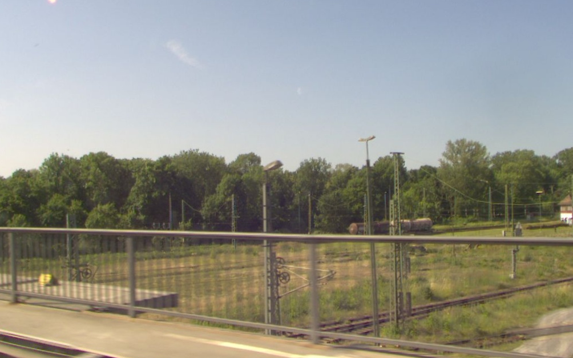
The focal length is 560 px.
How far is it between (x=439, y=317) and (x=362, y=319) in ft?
21.5

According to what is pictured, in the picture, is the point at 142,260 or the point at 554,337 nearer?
the point at 142,260

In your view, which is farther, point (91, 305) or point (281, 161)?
point (281, 161)

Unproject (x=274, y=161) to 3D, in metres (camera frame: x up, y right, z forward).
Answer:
(0.49, -0.40, 17.27)

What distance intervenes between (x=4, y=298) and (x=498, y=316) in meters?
42.2

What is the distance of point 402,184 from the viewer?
201ft

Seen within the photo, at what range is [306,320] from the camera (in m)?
44.8

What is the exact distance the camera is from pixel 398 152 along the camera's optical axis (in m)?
61.4

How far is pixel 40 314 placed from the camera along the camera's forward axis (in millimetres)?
6485

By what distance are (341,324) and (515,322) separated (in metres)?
12.7

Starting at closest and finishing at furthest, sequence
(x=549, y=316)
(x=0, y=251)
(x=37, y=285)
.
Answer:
(x=0, y=251) → (x=37, y=285) → (x=549, y=316)

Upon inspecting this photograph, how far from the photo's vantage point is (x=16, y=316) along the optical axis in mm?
6431

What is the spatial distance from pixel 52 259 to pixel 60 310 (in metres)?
0.67

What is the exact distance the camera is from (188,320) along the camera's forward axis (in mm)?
44240

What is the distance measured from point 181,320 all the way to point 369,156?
70.4ft

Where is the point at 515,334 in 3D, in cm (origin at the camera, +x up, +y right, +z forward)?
(-1050, 1603, 3969)

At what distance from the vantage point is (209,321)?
42646 millimetres

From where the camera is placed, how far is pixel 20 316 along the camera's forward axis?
254 inches

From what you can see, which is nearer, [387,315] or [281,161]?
[281,161]

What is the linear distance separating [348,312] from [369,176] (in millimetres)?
21236

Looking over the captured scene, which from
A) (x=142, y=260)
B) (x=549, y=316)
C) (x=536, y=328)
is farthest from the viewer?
(x=549, y=316)

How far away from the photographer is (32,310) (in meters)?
6.75

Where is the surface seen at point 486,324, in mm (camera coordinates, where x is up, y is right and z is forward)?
(-10434, 14849, 42003)
